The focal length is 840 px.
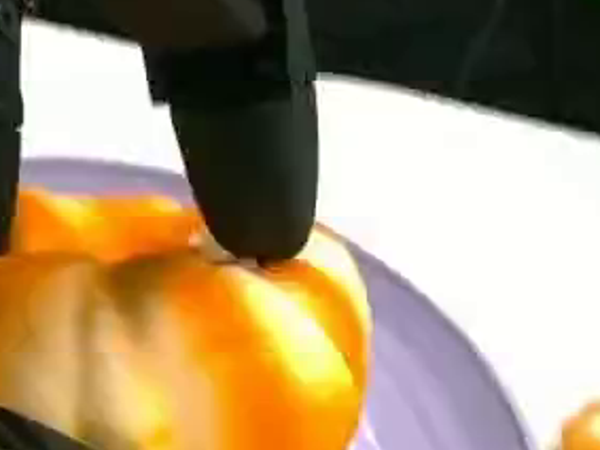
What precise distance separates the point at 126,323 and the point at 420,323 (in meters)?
0.15

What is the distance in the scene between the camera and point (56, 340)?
0.426 feet

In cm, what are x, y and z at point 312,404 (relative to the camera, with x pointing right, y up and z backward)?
(0.2, -3.0, -14.4)

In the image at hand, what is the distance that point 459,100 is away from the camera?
81.0cm

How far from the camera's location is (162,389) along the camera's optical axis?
0.432 feet

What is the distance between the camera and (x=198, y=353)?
0.446 feet

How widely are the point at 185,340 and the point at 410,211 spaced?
276mm

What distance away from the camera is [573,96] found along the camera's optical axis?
82.9cm

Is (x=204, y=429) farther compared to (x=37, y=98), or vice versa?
(x=37, y=98)

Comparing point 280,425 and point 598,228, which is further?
point 598,228

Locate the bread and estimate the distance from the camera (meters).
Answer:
(160,372), 0.132 meters

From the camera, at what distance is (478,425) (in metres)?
0.24

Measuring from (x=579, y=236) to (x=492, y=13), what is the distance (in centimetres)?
41.3

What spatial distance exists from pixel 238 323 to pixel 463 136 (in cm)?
39.5

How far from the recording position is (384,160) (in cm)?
44.5

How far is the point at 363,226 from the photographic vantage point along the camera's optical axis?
14.71 inches

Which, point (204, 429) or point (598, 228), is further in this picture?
point (598, 228)

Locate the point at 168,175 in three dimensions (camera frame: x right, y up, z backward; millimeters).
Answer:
(-51, 19, -318)
